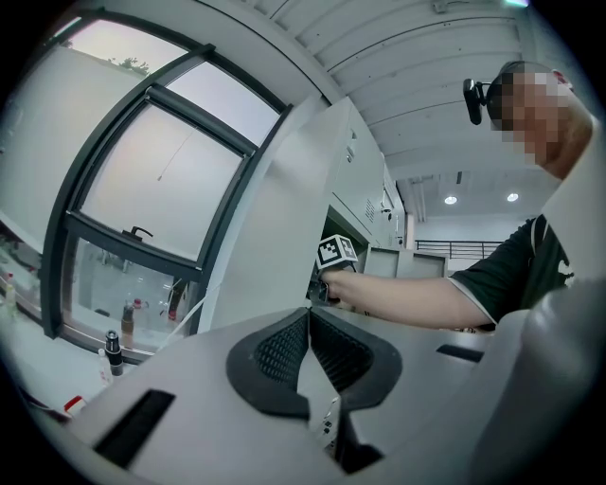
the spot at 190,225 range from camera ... 66.7 cm.
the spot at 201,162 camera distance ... 66.9 cm.
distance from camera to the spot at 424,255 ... 36.3 cm.
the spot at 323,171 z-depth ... 29.8 cm.
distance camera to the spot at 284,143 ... 63.7 cm.
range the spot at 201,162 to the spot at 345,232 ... 88.0 cm.
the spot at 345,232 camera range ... 40.4 cm.
